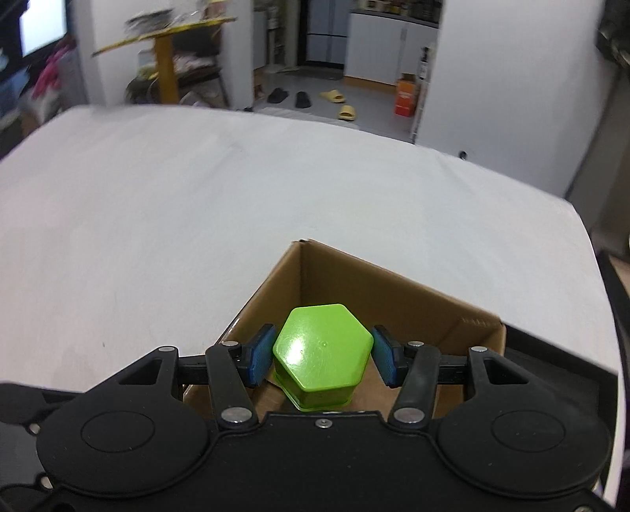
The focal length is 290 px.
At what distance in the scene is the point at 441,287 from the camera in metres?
0.31

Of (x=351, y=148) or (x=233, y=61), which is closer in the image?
(x=351, y=148)

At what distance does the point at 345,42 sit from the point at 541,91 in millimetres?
2318

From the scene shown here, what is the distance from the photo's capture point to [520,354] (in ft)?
0.82

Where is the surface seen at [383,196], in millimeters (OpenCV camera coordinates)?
(87, -98, 419)

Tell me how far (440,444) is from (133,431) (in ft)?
0.20

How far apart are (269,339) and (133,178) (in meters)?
0.48

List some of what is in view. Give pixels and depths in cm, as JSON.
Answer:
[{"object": "green hexagonal block", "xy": [323, 355], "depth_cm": 11.9}, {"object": "orange carton", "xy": [406, 97], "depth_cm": 183.3}, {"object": "tabletop", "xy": [197, 217], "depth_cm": 36.4}]

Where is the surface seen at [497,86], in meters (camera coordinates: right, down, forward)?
(0.841, -0.860, 1.057)

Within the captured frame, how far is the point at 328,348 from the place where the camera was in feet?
0.40

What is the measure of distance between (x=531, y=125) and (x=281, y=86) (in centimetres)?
202.1

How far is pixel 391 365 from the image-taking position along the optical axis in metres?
0.10

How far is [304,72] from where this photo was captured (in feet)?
8.68

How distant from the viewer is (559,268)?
346 mm

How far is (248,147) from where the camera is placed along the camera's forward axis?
1.655ft

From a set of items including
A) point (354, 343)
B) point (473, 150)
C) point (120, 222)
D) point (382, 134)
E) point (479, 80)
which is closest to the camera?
point (354, 343)

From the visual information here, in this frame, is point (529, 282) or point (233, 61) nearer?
point (529, 282)

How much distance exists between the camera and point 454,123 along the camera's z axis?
1300 mm
